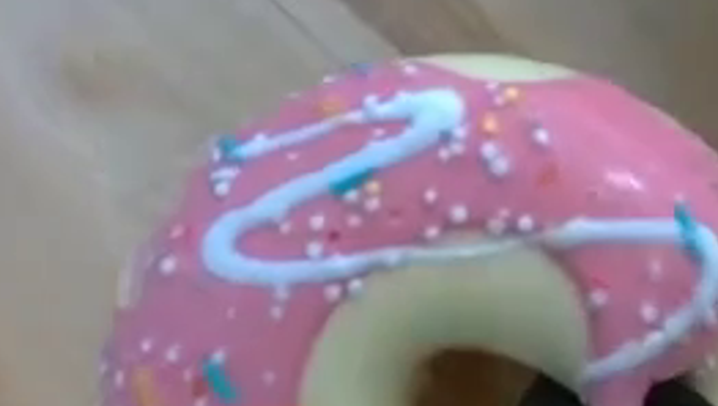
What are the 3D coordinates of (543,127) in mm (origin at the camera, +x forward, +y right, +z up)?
(88, 19, 8)

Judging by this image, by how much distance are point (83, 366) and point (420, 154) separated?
7.4 cm

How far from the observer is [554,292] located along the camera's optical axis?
0.283ft

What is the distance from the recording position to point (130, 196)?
13.5 cm

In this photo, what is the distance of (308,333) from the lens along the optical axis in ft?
0.31

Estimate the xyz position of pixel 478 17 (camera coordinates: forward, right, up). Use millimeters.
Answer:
(114, 15, 23)

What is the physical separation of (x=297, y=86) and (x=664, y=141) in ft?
0.17

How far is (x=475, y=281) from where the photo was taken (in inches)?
3.49

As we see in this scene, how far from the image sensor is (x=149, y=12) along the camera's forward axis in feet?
0.43

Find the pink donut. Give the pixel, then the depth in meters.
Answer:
[461,248], 0.089 meters

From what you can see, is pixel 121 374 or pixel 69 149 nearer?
pixel 121 374

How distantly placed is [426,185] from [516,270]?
0.041 feet

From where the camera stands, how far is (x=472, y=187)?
8.9cm

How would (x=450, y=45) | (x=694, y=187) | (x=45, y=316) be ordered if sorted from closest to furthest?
(x=694, y=187) < (x=450, y=45) < (x=45, y=316)

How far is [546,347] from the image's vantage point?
89mm

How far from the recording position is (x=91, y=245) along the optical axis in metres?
0.14

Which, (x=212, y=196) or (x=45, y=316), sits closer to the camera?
(x=212, y=196)

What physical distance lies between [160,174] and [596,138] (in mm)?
68
